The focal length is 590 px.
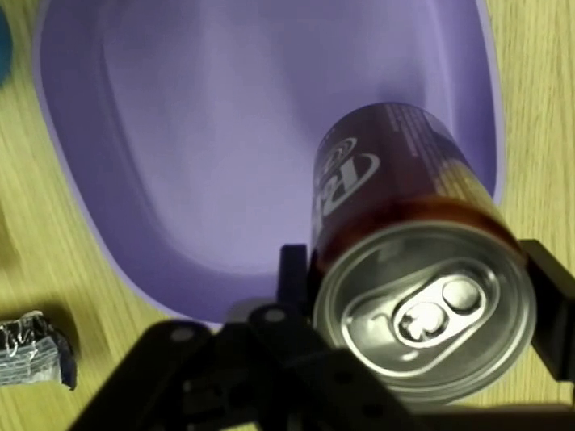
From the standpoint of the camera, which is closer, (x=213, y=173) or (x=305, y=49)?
(x=305, y=49)

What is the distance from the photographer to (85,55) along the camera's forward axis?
25.9 centimetres

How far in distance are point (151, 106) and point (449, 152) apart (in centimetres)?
15.0

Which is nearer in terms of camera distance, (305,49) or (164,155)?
(305,49)

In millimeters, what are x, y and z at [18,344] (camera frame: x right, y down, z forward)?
(-140, 67, 312)

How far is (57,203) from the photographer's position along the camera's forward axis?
29.8 centimetres

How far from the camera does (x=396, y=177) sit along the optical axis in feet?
0.52

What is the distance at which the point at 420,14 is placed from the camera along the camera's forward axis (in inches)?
9.84

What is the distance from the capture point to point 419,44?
255 millimetres

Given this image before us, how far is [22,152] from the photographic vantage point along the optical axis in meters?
0.29

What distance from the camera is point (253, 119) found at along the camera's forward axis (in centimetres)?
27.4

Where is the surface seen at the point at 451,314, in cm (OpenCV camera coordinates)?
(4.0, 2.4, 14.2)

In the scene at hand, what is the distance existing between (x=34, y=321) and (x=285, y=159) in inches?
6.17

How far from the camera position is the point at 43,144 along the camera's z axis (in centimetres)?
28.6

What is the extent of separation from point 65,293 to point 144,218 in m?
0.07

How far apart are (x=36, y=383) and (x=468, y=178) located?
0.29 m

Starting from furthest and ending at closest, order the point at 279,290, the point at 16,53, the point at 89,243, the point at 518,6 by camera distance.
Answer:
the point at 89,243 > the point at 16,53 > the point at 518,6 > the point at 279,290
